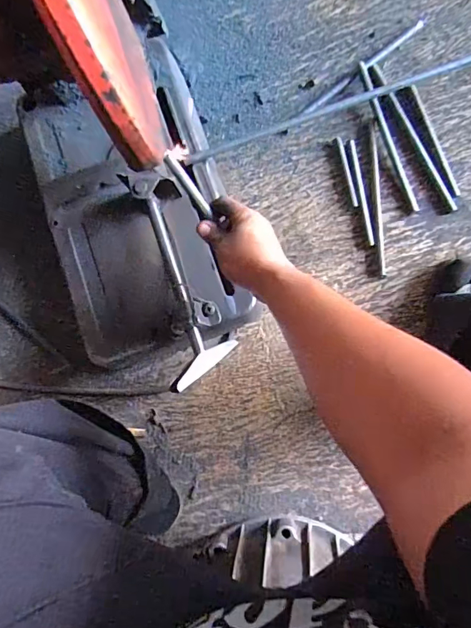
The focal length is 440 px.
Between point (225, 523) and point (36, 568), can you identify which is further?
point (225, 523)

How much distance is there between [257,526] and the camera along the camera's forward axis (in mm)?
625

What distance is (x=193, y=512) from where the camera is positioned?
648 mm

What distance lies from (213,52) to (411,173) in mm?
373

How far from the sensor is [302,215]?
67.7 cm

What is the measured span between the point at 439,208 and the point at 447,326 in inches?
10.25

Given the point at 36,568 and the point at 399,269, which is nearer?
the point at 36,568

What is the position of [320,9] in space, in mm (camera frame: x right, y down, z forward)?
(136, -488, 709)

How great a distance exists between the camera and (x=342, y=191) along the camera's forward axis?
2.203ft

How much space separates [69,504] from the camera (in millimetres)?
343

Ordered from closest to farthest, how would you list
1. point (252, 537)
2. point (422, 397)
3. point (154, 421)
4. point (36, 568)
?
point (422, 397), point (36, 568), point (252, 537), point (154, 421)

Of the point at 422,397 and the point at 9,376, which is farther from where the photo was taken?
the point at 9,376

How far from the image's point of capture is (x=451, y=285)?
2.000ft

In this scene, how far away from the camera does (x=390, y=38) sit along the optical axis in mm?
682

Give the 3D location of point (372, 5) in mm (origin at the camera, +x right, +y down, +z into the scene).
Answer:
(217, -488, 699)

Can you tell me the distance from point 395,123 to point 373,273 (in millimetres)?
226

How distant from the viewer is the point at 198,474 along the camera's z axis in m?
0.66

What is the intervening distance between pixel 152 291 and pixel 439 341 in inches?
14.58

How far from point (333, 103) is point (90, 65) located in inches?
20.04

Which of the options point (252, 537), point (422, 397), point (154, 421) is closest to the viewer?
point (422, 397)

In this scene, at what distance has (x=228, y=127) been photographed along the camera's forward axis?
2.309ft

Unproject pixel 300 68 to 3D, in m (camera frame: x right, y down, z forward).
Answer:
(0.104, -0.390, 0.701)

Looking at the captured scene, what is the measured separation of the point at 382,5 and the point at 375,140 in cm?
22.9
